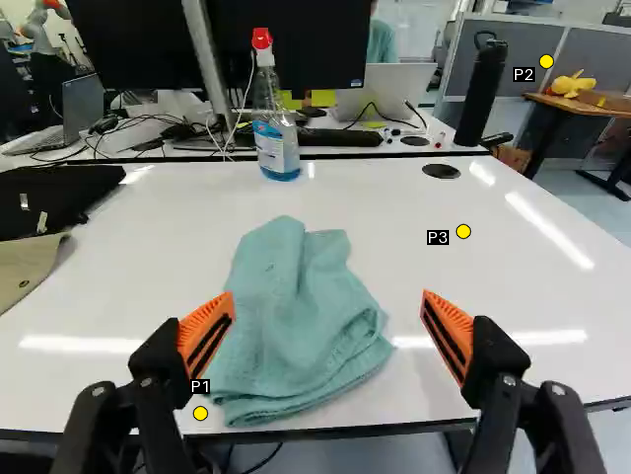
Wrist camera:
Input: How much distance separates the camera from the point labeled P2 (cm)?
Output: 183.6 cm
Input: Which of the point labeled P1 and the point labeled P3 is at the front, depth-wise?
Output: the point labeled P1
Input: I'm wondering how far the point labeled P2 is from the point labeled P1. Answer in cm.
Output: 302.4 cm
